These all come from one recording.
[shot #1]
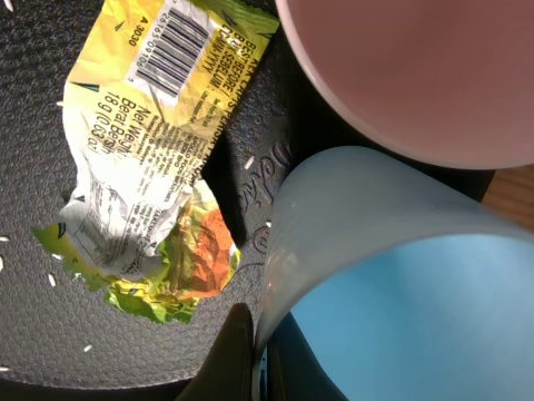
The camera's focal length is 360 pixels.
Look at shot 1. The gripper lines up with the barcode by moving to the left.
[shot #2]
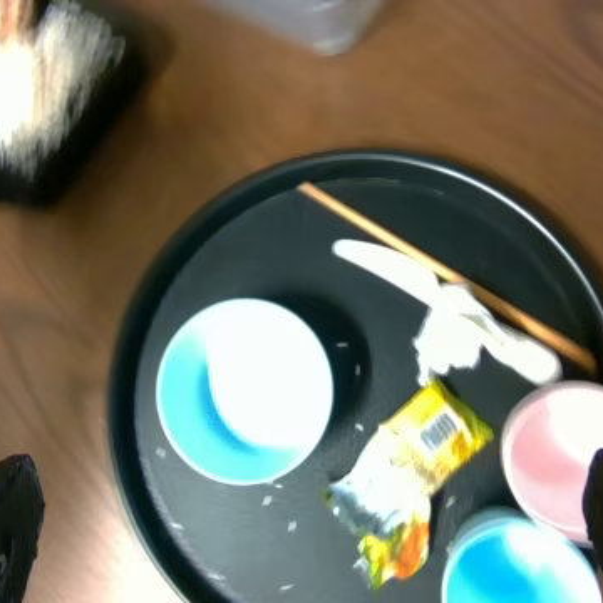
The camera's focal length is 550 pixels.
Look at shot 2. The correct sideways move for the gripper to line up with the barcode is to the right.
